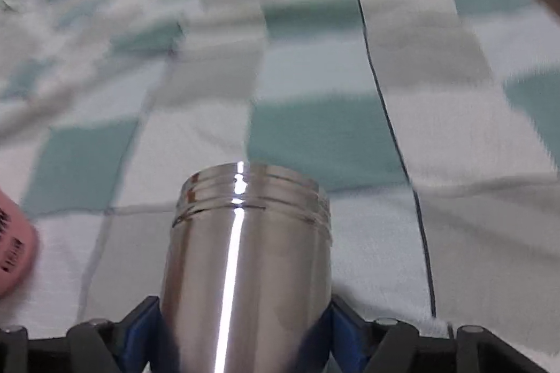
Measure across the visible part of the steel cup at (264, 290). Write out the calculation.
Real size ≈ 5.0 cm
Opposite edges: (163, 283), (331, 295)
Size in pixels = √((331 − 163)² + (295 − 283)²) = 168 px
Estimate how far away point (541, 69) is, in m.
0.223
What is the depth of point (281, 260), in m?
0.110
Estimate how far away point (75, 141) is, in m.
0.320
